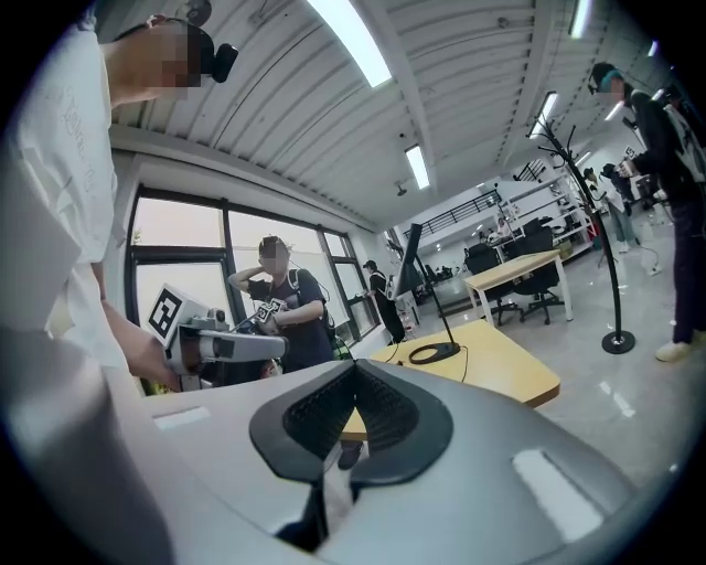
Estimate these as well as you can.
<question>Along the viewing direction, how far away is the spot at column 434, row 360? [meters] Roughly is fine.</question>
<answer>about 0.55 m</answer>
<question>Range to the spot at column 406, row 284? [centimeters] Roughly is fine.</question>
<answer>about 61 cm</answer>
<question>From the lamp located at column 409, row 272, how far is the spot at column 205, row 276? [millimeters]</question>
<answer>about 1662 mm</answer>
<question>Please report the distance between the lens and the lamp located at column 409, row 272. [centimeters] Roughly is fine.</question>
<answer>about 61 cm</answer>
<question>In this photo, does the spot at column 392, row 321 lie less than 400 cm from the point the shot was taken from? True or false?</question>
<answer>true</answer>
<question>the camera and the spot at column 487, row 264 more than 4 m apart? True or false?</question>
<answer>false</answer>
